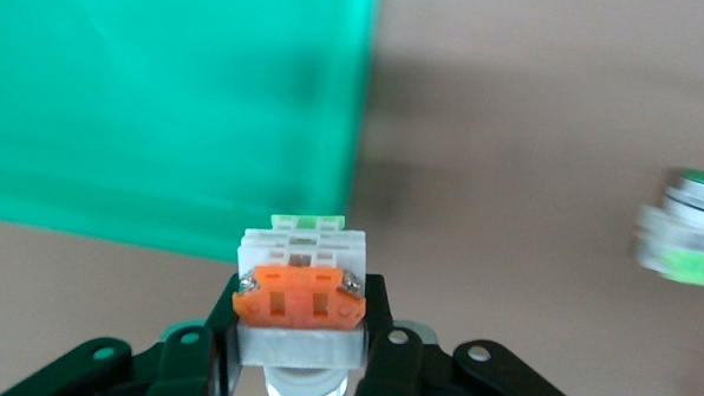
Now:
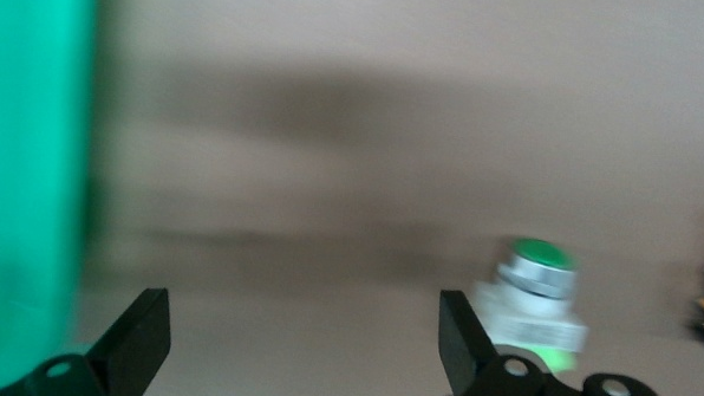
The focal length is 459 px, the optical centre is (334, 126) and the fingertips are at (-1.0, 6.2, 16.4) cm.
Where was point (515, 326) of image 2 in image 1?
[685, 236]
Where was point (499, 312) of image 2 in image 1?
[670, 226]
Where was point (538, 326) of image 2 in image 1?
out of view
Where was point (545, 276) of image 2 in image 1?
out of view
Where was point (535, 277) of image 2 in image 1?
[702, 195]
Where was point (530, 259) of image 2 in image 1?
[697, 181]
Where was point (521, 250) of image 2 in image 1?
[687, 175]
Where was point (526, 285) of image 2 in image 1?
[694, 202]
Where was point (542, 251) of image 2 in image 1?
out of view
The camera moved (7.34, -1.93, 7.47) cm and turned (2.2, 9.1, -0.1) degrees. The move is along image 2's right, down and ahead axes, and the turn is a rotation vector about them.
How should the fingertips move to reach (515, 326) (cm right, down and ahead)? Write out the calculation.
Match in image 1: (685, 236)
Lens distortion: small
With the camera's turn undone = (685, 236) rotated by (-2.2, -9.1, 0.1) degrees = (584, 244)
Shift in y = 244 − 326 = -82 px
Pixels from centre = 244 − 126 = 118 px
Depth = (focal length × move down − pixels from centre × move ahead) / shift = (459 × (-1.93) − 118 × 7.47) / (-82) = (-885.87 − 881.46) / (-82) = -1767.33 / (-82) = 21.6 cm
Right of the camera = (x − centre x) × depth / focal length = (515 − 334) × 21.6 / 459 = 8.5 cm
Down from the camera = (y − centre y) × depth / focal length = (326 − 126) × 21.6 / 459 = 9.4 cm
Offset = (right, down, depth) − fingertips = (8.5, 9.4, 21.6) − (-1.0, 6.2, 16.4) = (9.5, 3.2, 5.2) cm
Between the fingers? no
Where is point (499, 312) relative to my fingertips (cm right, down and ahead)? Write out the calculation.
Match in image 1: (670, 226)
Lens distortion: small
With the camera's turn undone = (670, 226) rotated by (-2.2, -9.1, 0.1) degrees = (571, 235)
Shift in y = 235 − 312 = -77 px
Pixels from centre = 235 − 126 = 109 px
Depth = (focal length × move down − pixels from centre × move ahead) / shift = (459 × (-1.93) − 109 × 7.47) / (-77) = (-885.87 − 814.23) / (-77) = -1700.1 / (-77) = 22.1 cm
Right of the camera = (x − centre x) × depth / focal length = (499 − 334) × 22.1 / 459 = 7.9 cm
Down from the camera = (y − centre y) × depth / focal length = (312 − 126) × 22.1 / 459 = 9.0 cm
Offset = (right, down, depth) − fingertips = (7.9, 9.0, 22.1) − (-1.0, 6.2, 16.4) = (8.9, 2.8, 5.7) cm
Between the fingers? no
